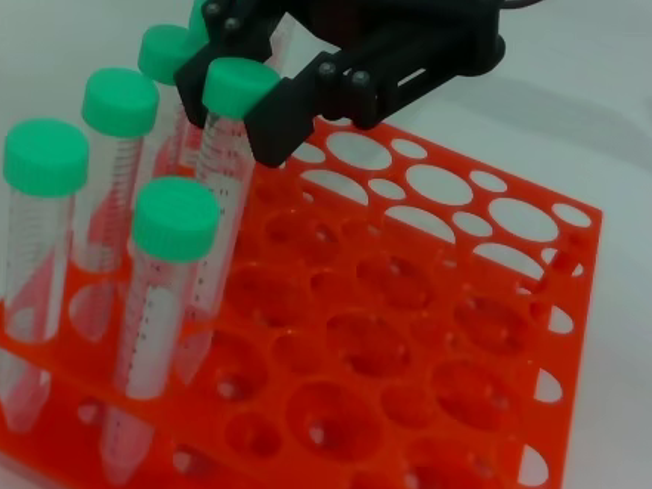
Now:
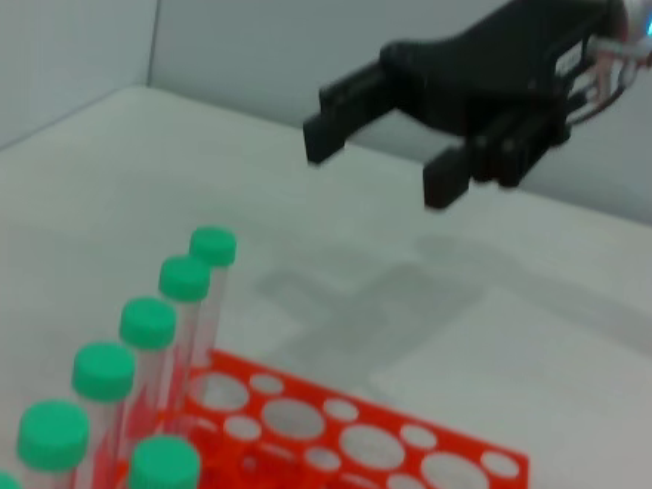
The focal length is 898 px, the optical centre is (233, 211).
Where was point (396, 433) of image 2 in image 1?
[466, 176]
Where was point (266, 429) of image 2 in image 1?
[330, 156]
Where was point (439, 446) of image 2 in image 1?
[510, 192]
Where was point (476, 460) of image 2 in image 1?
[547, 208]
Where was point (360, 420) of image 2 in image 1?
[428, 160]
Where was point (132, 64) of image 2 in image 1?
out of view
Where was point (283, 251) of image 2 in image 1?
hidden
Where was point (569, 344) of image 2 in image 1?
[645, 125]
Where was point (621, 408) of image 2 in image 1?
out of view
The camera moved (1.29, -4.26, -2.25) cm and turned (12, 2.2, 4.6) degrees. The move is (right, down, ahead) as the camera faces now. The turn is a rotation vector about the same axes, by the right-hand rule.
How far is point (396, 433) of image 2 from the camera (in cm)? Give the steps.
Match in image 1: (466, 176)
Lens distortion: small
With the camera's turn undone = (466, 176) rotated by (-12, -2.2, -4.6) degrees = (436, 347)
Parallax in y = 347 - 433 = -86 px
Pixels from centre = 347 - 211 = 136 px
Depth = (focal length * move down - pixels from centre * move ahead) / parallax = (898 * (-4.26) - 136 * (-2.25)) / (-86) = (-3825.48 - (-306)) / (-86) = -3519.48 / (-86) = 40.9 cm
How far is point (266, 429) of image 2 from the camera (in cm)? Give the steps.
Match in image 1: (330, 156)
Lens distortion: small
With the camera's turn undone = (330, 156) rotated by (-12, -2.2, -4.6) degrees = (299, 339)
Parallax in y = 339 - 429 = -90 px
Pixels from centre = 339 - 211 = 128 px
Depth = (focal length * move down - pixels from centre * move ahead) / parallax = (898 * (-4.26) - 128 * (-2.25)) / (-90) = (-3825.48 - (-288)) / (-90) = -3537.48 / (-90) = 39.3 cm
